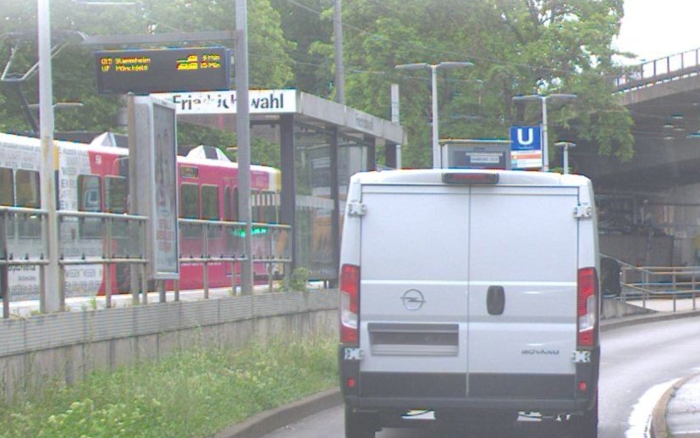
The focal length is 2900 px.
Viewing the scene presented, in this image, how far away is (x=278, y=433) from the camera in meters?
24.0

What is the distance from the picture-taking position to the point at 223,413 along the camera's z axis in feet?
74.6

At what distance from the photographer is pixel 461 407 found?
21682 mm

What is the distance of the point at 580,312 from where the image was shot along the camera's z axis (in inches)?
852

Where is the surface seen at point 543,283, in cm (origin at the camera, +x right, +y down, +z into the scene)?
(145, 48, 2168)

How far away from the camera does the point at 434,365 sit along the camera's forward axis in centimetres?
2174

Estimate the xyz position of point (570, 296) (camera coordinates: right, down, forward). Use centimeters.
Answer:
(164, 58, 2163)

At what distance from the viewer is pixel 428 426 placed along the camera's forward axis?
22545mm

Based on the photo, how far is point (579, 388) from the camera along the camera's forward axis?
21.6m

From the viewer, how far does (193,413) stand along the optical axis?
21.5m

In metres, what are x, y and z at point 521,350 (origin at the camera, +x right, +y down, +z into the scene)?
(1.29, 0.98, 21.69)

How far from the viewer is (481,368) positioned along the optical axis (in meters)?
21.7
